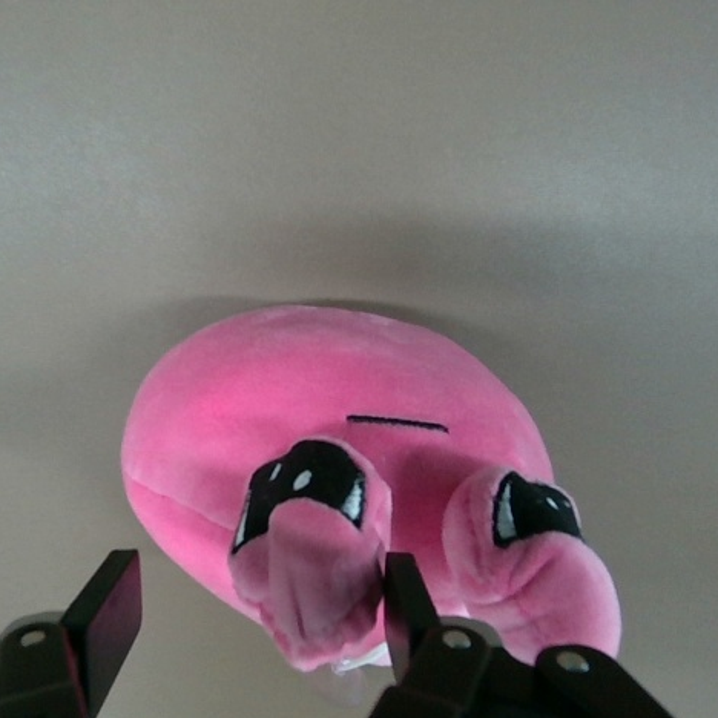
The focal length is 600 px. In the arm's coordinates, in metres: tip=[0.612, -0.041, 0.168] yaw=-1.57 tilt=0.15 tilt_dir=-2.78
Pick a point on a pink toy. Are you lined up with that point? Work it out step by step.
Pink toy: at (304, 441)
Going straight down, the gripper lands at: (260, 599)
Offset right in the image ≈ 0.014 m
Offset up in the image ≈ 0.039 m
Image right, in the arm's axes = (cos(yaw), sin(yaw)) = (cos(-1.57), sin(-1.57)) = (0.001, -1.000)
Image up, in the arm's axes = (-sin(yaw), cos(yaw)) = (1.000, 0.001)
Move = offset right × image right + offset up × image up = 0.014 × (0.001, -1.000) + 0.039 × (1.000, 0.001) = (0.039, -0.014) m
Target = tip + move = (0.612, -0.041) + (0.039, -0.014) = (0.651, -0.055) m
Length of the move = √(0.039² + (-0.014)²) = 0.041 m
Lined up (within 0.02 m)? 0.041 ≥ 0.02, so no
